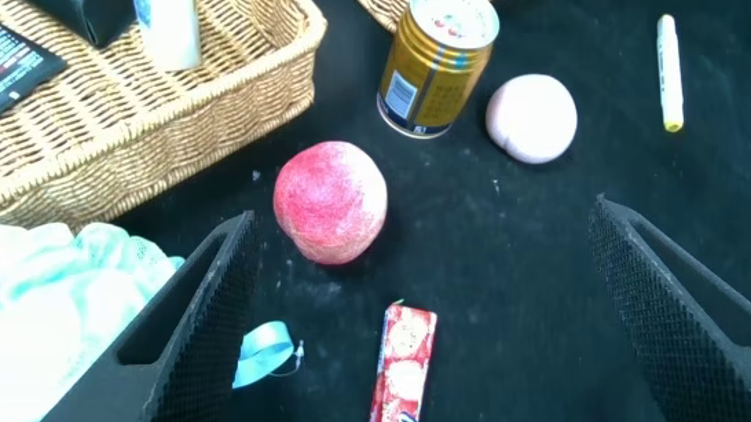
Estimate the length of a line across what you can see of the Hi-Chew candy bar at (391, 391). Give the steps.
Actual span ≈ 2.7 cm
Endpoints: (374, 389), (421, 397)
Apparent span = √((421 - 374)² + (397 - 389)²) = 48 px
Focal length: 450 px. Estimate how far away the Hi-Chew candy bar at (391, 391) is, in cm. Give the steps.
Depth = focal length × actual span / apparent span = 450 × 2.7 / 48 = 25.3 cm
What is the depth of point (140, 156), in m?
0.24
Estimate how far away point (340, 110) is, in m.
0.34
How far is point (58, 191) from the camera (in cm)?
21.9
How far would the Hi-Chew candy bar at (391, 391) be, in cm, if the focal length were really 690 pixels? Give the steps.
Depth = focal length × actual span / apparent span = 690 × 2.7 / 48 = 38.8 cm
